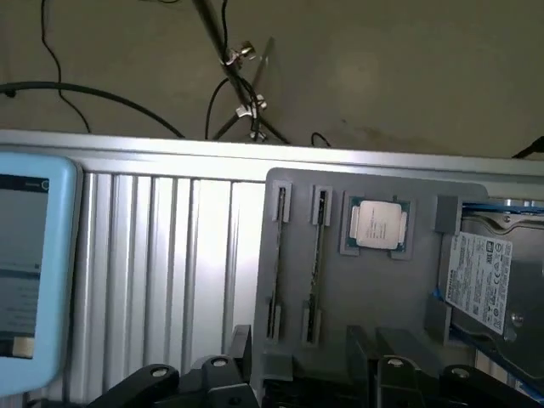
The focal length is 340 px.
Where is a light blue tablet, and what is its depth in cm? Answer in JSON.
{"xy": [40, 186], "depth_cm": 29.8}
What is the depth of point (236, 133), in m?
1.041
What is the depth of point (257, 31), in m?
1.178
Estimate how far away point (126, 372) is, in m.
0.332
